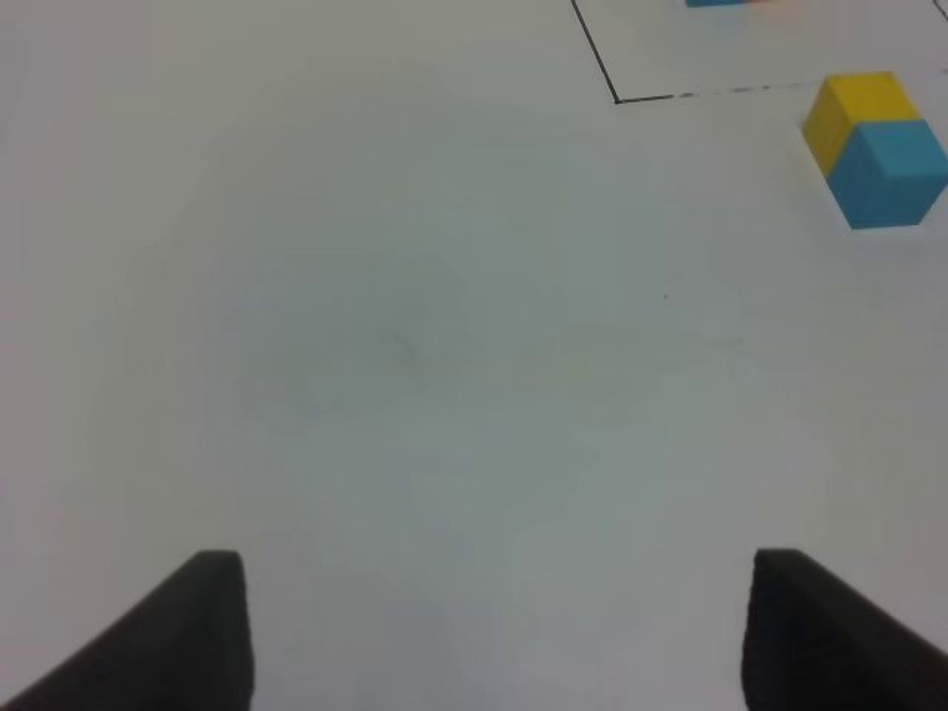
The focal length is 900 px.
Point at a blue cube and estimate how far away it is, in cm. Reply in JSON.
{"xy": [886, 181], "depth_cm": 42.8}
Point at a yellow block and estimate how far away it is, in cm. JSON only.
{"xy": [850, 99], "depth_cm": 45.8}
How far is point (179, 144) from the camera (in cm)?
48.5
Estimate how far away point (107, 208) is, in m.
0.460
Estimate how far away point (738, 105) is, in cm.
50.9
